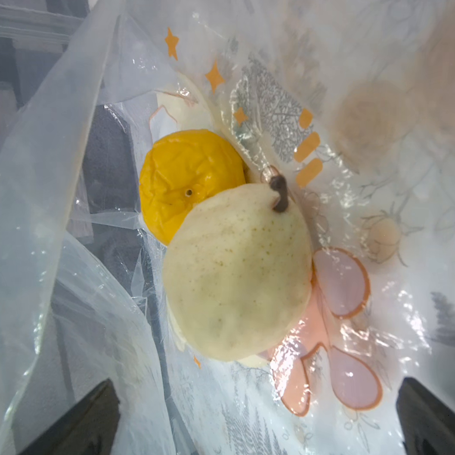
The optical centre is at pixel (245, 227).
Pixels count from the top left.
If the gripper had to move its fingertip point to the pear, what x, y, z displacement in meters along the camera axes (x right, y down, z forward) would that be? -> (-0.007, -0.031, 0.029)
